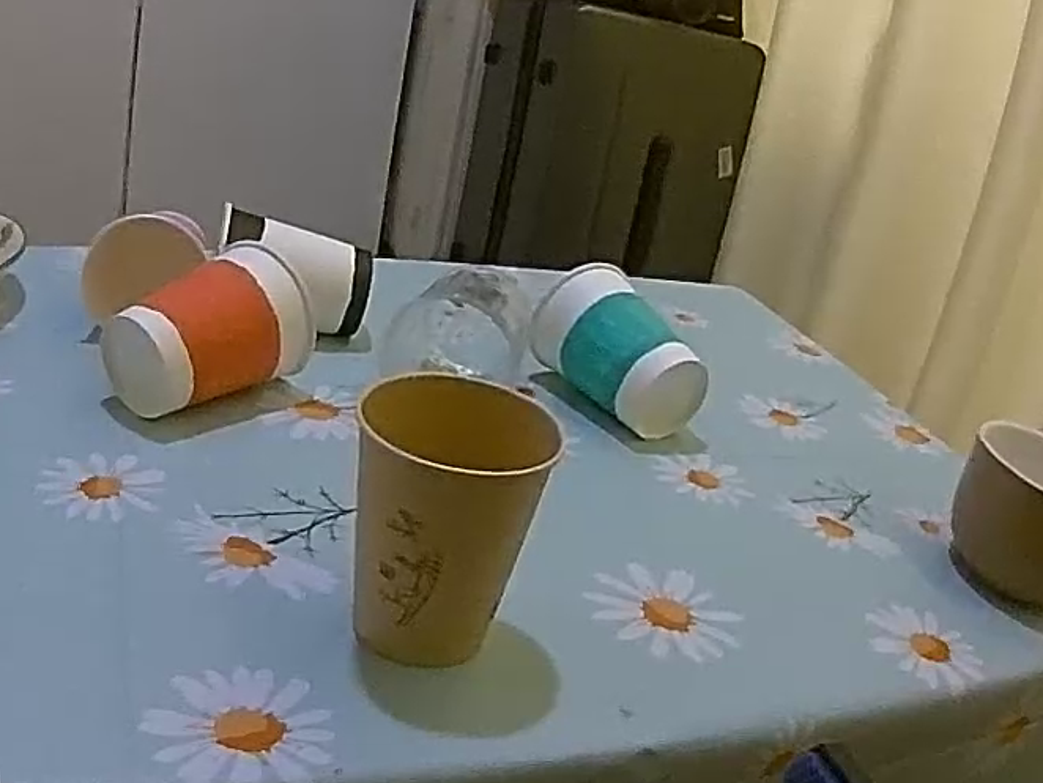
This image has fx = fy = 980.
- Down or up in the picture: which way must the orange-sleeved cup seen at column 229, row 325 go to end up at the tan paper cup seen at column 465, row 517?
- down
- Please say whether the orange-sleeved cup seen at column 229, row 325 appears left or right of the tan paper cup seen at column 465, row 517 in the photo.
- left
- From this view, does the orange-sleeved cup seen at column 229, row 325 appear wider than 2.8 centimetres? Answer yes or no.
- yes
